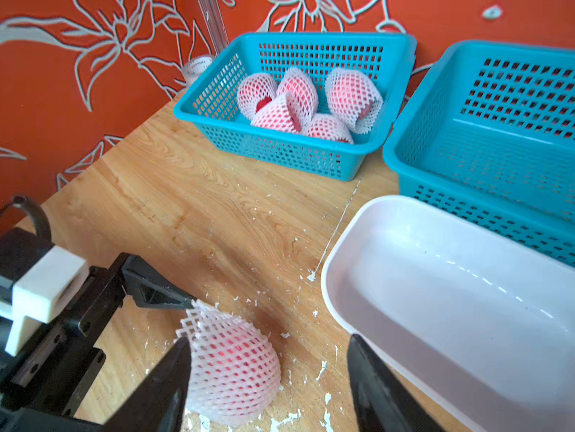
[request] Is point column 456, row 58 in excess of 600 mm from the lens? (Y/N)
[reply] N.
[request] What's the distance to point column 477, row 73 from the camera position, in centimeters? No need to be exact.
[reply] 38 cm.
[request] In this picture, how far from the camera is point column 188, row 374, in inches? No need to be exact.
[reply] 4 in.
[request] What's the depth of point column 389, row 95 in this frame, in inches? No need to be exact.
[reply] 13 in.
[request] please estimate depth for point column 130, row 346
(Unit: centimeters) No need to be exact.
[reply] 32 cm.
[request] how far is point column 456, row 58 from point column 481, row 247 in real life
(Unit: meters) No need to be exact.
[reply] 0.27 m.
